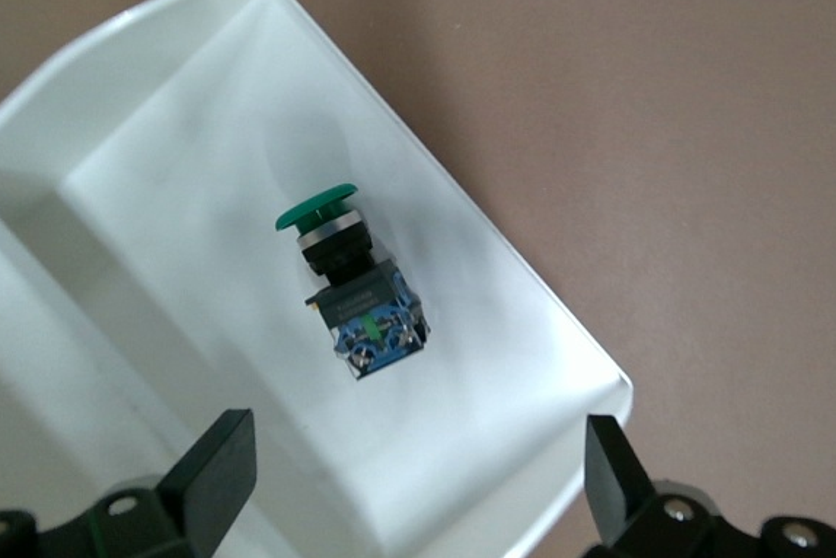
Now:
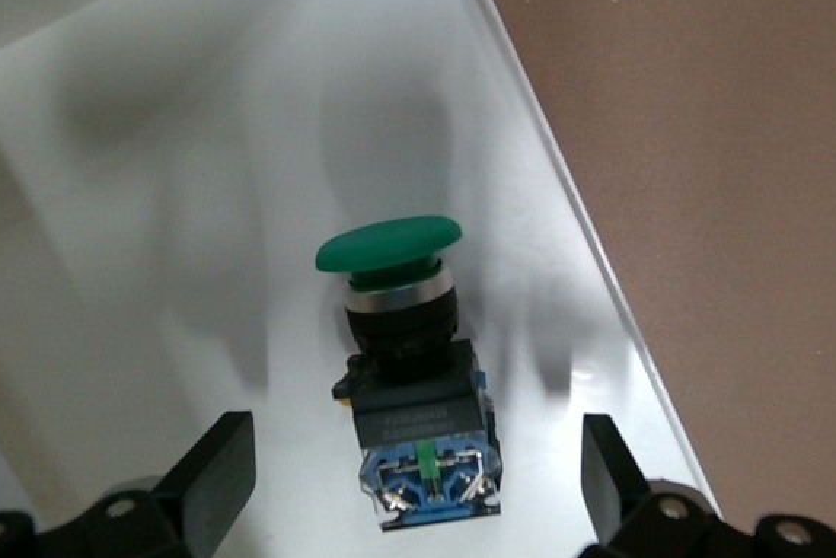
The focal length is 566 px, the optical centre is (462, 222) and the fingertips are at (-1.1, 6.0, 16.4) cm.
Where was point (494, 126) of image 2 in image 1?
[367, 125]
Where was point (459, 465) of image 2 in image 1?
[391, 326]
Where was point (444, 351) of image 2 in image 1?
[364, 259]
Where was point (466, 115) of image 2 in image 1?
[349, 124]
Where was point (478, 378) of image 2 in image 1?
[390, 269]
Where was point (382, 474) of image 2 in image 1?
[347, 344]
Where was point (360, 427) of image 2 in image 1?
[325, 316]
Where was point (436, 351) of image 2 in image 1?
[357, 259]
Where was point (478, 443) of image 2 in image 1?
[396, 307]
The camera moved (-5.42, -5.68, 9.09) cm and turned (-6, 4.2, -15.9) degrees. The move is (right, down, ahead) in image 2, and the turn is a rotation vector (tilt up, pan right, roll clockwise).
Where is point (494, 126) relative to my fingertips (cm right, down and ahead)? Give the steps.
Match in image 1: (367, 125)
Lens distortion: small
With the camera's turn undone = (367, 125) rotated by (6, -4.2, 15.9) degrees = (361, 32)
Disparity in x = 361 - 494 = -133 px
Pixels from centre = 361 - 462 = -101 px
Depth = (focal length * move right - pixels from centre * move ahead) / disparity = (566 * (-5.42) - (-101) * 9.09) / (-133) = (-3067.72 - (-918.09)) / (-133) = -2149.63 / (-133) = 16.2 cm
Right of the camera = (x - centre x) * depth / focal length = (494 - 462) * 16.2 / 566 = 0.9 cm
Down from the camera = (y - centre y) * depth / focal length = (126 - 222) * 16.2 / 566 = -2.7 cm
From the fingertips = (right, down, depth) - fingertips = (0.9, -2.7, 16.2) - (-1.1, 6.0, 16.4) = (2.0, -8.7, -0.2) cm
Between the fingers? no
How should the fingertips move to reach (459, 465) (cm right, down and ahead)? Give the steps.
Match in image 1: (391, 326)
Lens distortion: small
With the camera's turn undone = (391, 326) rotated by (6, -4.2, 15.9) degrees = (332, 238)
Disparity in y = 238 - 465 = -227 px
Pixels from centre = 238 - 222 = 16 px
Depth = (focal length * move down - pixels from centre * move ahead) / disparity = (566 * (-5.68) - 16 * 9.09) / (-227) = (-3214.88 - 145.44) / (-227) = -3360.32 / (-227) = 14.8 cm
Right of the camera = (x - centre x) * depth / focal length = (459 - 462) * 14.8 / 566 = -0.1 cm
Down from the camera = (y - centre y) * depth / focal length = (465 - 222) * 14.8 / 566 = 6.4 cm
From the fingertips = (right, down, depth) - fingertips = (-0.1, 6.4, 14.8) - (-1.1, 6.0, 16.4) = (1.0, 0.4, -1.6) cm
Between the fingers? yes
